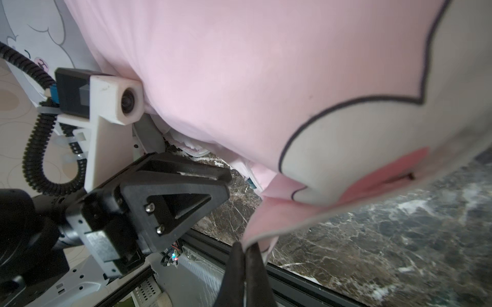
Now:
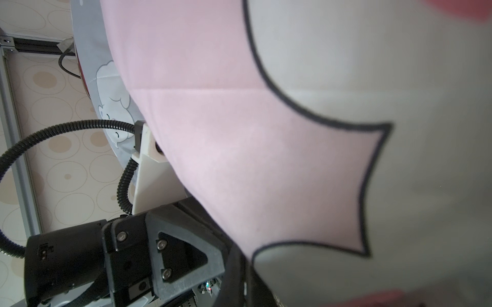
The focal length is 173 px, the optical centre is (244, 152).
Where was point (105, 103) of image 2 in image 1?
[20, 34]
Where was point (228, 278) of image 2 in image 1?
on the gripper
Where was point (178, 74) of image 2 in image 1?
out of view
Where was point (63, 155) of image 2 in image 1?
out of view
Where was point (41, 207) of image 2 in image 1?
out of view
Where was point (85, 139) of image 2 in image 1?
out of view
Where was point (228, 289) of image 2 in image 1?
on the gripper
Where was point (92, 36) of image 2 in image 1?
out of view
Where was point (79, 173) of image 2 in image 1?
out of view
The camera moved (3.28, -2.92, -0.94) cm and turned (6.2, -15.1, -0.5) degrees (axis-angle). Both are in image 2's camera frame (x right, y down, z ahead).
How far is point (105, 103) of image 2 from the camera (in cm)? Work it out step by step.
In image 1: (20, 34)
Lens distortion: small, but non-square pixels can throw off triangulation
Estimated depth ≈ 28.7 cm
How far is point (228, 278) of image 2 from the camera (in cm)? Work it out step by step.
In image 1: it moves with the camera, so can't triangulate
Estimated depth ≈ 6.8 cm
